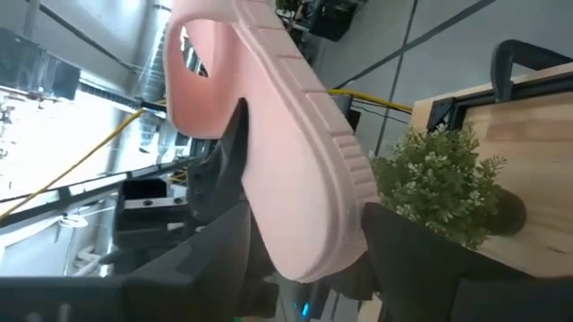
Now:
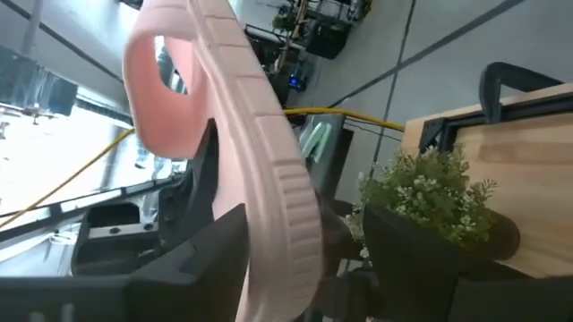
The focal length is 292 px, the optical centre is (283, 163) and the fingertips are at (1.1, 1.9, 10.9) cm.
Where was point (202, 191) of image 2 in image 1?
[232, 167]
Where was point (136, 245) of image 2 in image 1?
[167, 217]
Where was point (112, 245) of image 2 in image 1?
[146, 216]
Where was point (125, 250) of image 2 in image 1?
[158, 221]
